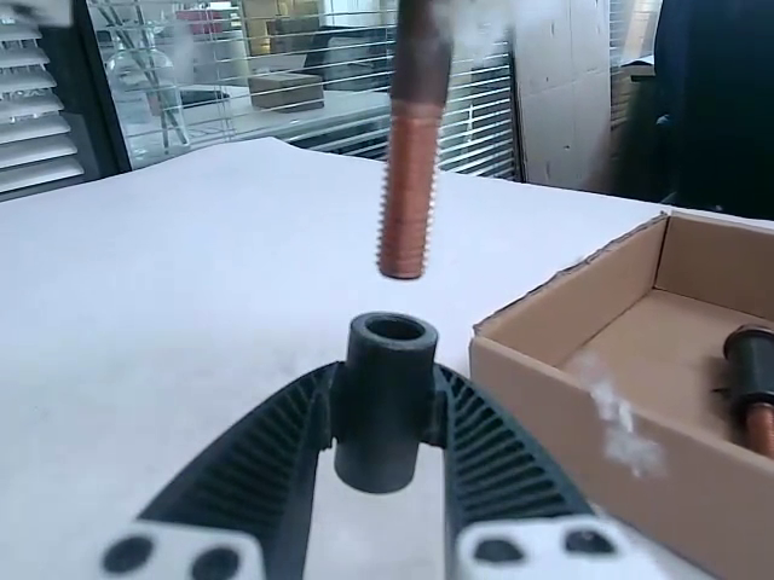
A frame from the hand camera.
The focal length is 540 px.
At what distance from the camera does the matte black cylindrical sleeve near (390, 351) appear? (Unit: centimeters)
10.9 centimeters or so.
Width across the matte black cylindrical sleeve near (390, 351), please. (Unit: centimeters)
Approximately 2.2 centimeters.
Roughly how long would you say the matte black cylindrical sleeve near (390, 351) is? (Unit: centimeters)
Looks like 3.9 centimeters.
